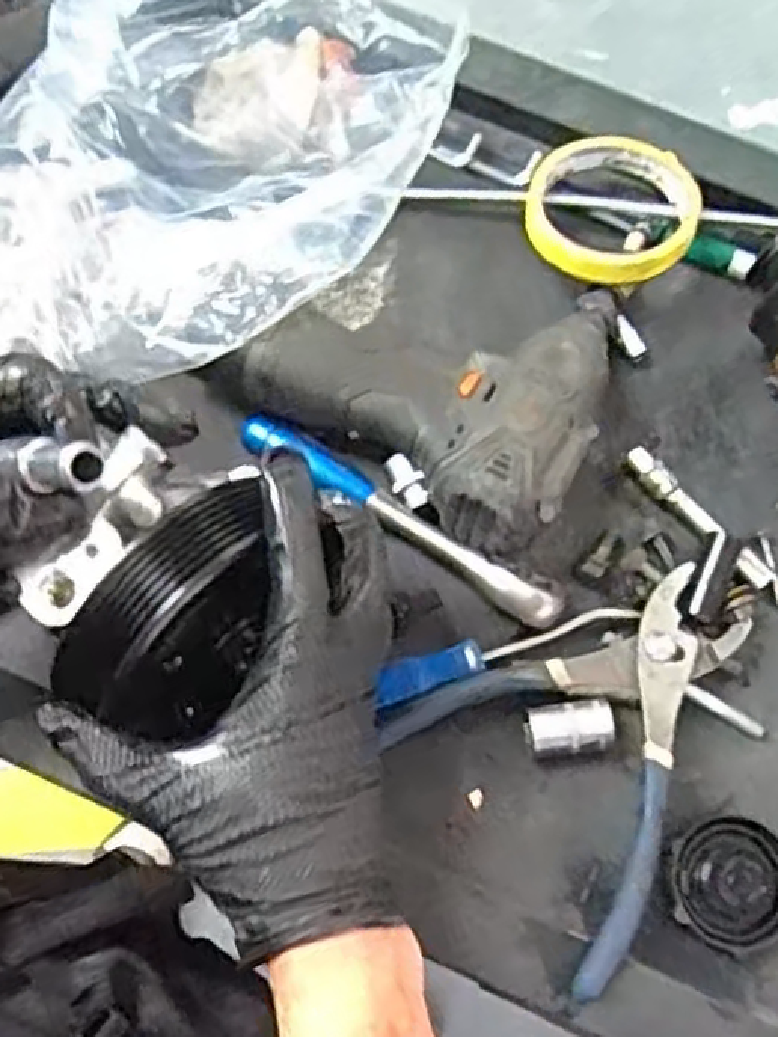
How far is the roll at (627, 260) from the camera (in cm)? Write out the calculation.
Edge pixels: (522, 209), (702, 209)
Real size across the view: about 9.7 cm
Size in pixels = 702 - 522 = 180 px
Focal length: about 1040 px
Distance from the camera = focal length * real size / size in pixels = 1040 * 9.7 / 180 = 56.0 cm
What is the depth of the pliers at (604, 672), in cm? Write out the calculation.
Edge pixels: (701, 561), (577, 1004)
Real size across the view: about 20.8 cm
Size in pixels = sqrt((701 - 577)^2 + (1004 - 561)^2) = 460 px
Distance from the camera = focal length * real size / size in pixels = 1040 * 20.8 / 460 = 47.0 cm
